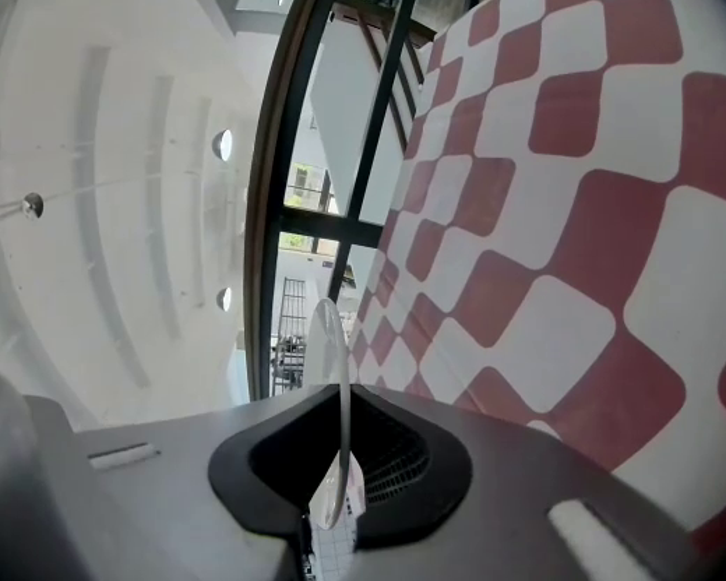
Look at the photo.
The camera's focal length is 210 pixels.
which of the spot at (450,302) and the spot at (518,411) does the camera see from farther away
the spot at (450,302)
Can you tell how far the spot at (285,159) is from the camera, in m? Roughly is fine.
0.37 m
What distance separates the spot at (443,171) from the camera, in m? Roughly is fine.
0.26 m
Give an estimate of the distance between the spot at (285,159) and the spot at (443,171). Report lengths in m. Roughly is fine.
0.31 m
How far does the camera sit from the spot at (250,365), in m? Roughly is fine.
0.61 m
